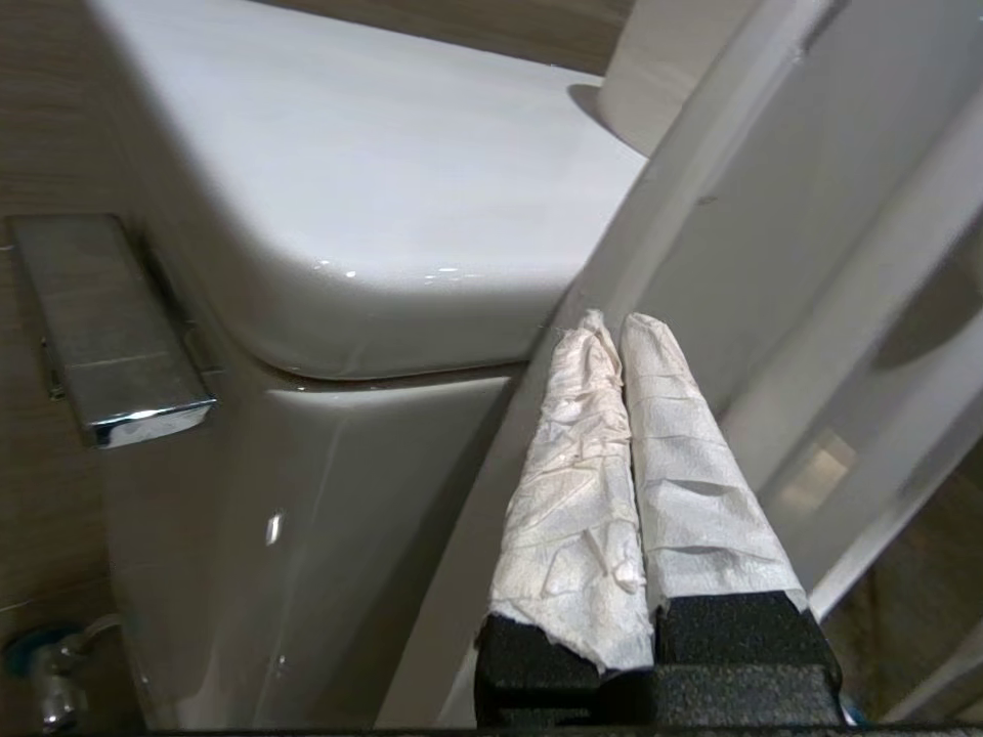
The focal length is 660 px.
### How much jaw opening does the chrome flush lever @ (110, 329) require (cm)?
2.9 cm

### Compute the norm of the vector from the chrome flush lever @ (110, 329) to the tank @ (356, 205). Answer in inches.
Looks like 2.5 in.

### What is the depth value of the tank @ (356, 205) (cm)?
Maybe 15.3 cm.

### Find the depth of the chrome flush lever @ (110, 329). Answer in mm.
Roughly 153 mm from the viewpoint.

